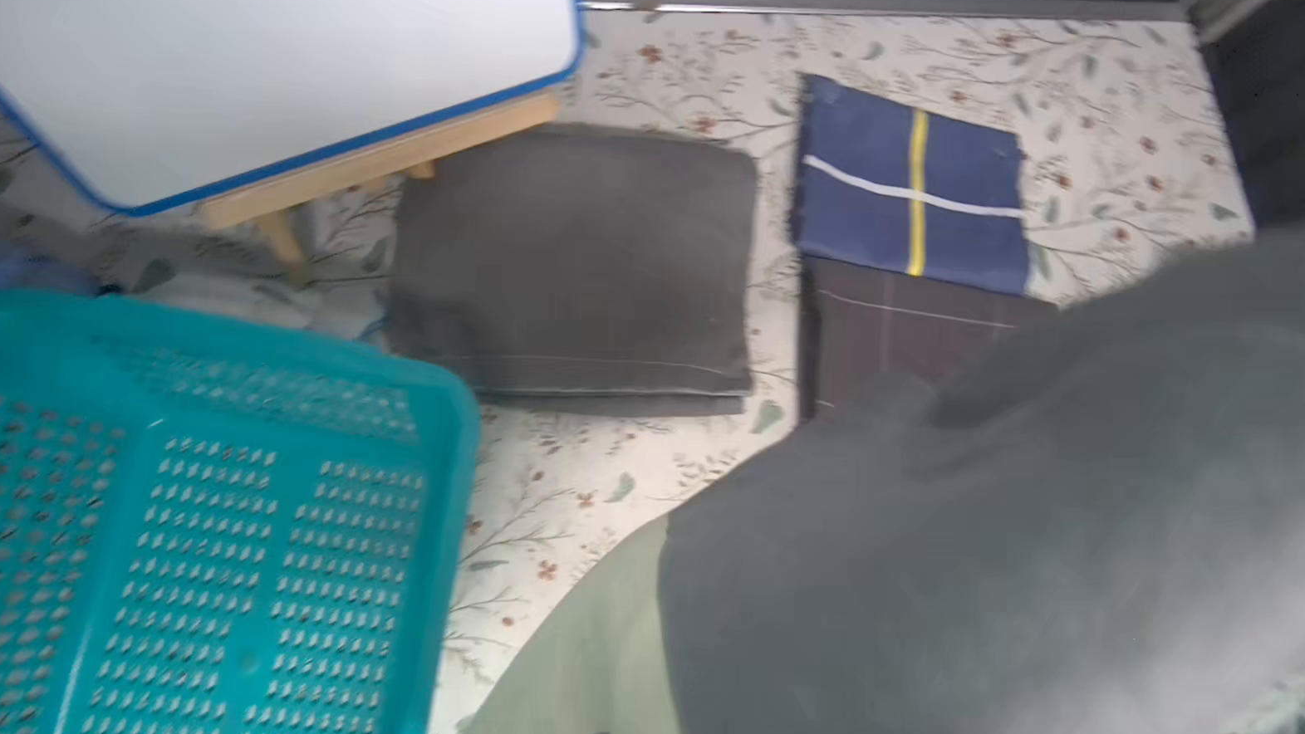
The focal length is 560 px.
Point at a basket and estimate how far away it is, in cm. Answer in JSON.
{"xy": [144, 596], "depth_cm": 35.7}
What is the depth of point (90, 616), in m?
0.35
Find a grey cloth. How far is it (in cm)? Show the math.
Pixel: (571, 236)
Opposite edges: (395, 259), (746, 278)
Span in pixels = √((746 - 395)² + (278 - 259)²) = 352 px
Physical span ≈ 25.4 cm
Depth = focal length × physical span / span in pixels = 560 × 25.4 / 352 = 40.4 cm
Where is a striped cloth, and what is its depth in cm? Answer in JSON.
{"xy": [909, 202], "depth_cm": 47.7}
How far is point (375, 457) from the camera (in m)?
0.39
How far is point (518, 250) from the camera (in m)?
0.39
